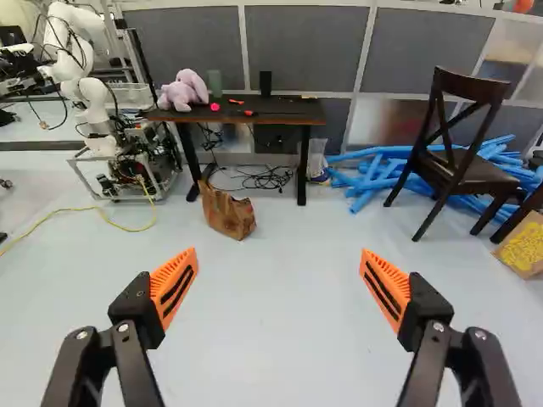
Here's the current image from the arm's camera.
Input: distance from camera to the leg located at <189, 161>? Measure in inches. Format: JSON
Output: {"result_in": 60.7}
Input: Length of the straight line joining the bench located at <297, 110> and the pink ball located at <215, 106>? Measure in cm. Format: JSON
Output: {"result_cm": 50.5}
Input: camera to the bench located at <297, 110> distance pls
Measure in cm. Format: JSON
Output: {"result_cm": 126.5}
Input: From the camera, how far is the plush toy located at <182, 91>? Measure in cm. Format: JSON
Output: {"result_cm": 116.8}
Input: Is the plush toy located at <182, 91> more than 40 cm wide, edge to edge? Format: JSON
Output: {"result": false}
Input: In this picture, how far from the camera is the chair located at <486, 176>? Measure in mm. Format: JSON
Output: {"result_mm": 1042}
